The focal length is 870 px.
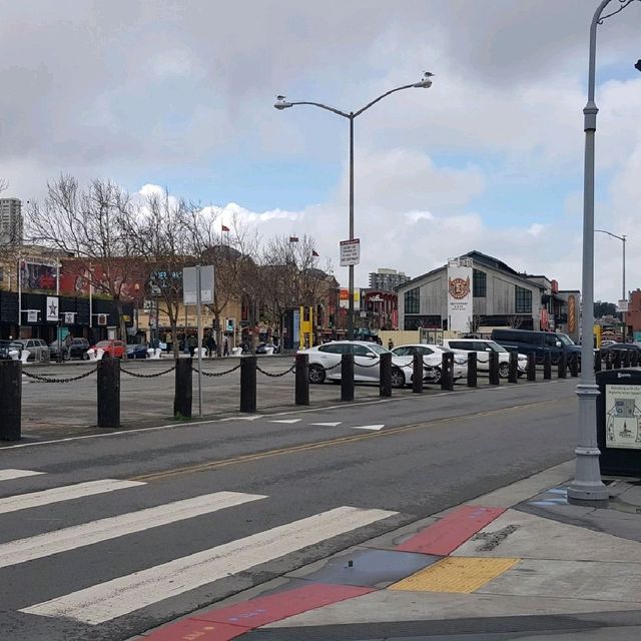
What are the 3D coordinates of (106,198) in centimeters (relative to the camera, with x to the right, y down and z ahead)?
(-1315, -749, 5356)

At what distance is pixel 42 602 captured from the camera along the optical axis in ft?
19.3

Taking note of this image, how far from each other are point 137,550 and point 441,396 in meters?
19.9

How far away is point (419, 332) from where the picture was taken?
60.8 m

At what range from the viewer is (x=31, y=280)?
63562 mm

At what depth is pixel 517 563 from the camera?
7156 mm

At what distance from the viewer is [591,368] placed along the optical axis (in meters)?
9.85

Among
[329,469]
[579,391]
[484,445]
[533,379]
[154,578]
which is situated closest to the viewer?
[154,578]

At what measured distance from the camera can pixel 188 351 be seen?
6488 cm

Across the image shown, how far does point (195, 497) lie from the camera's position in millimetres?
9562

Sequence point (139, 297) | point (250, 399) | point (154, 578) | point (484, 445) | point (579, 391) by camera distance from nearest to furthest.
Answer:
point (154, 578)
point (579, 391)
point (484, 445)
point (250, 399)
point (139, 297)

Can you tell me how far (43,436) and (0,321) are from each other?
46750 millimetres

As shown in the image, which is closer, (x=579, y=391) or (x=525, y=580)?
(x=525, y=580)

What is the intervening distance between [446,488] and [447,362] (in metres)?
18.4

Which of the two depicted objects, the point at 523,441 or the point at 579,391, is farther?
the point at 523,441

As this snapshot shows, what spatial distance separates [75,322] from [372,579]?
62830mm

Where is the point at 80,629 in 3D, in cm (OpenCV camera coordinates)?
(-149, 191, 539)

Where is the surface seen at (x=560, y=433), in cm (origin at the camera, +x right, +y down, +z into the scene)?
(462, 217, 1677)

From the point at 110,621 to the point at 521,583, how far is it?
9.90ft

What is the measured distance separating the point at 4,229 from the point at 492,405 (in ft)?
118

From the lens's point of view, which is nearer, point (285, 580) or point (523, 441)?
point (285, 580)

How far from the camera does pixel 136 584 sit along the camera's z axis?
6.33m

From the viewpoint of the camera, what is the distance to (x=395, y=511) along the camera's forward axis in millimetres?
9281
